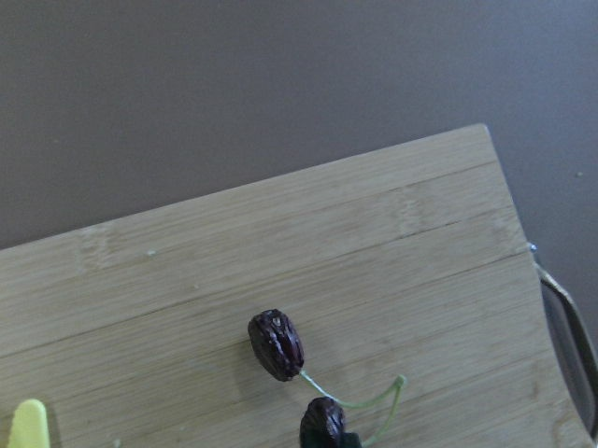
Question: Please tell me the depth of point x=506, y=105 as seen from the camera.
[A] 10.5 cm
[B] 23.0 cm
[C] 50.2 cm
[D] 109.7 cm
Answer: B

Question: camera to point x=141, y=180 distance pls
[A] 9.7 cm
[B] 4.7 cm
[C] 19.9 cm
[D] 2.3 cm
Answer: C

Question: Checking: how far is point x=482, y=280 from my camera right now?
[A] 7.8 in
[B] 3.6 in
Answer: A

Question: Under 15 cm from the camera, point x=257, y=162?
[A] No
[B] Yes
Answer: A

